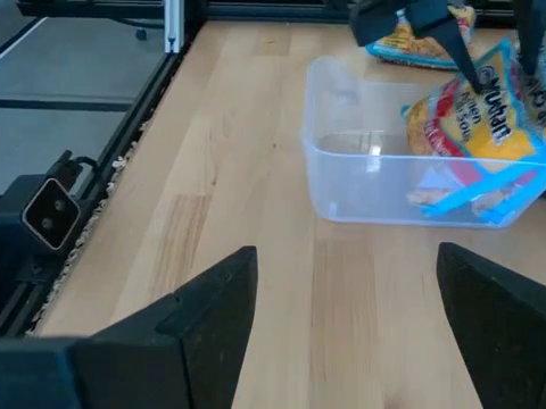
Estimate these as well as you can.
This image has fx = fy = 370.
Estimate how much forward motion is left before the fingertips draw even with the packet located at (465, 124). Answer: 7.5 in
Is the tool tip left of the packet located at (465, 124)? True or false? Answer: True
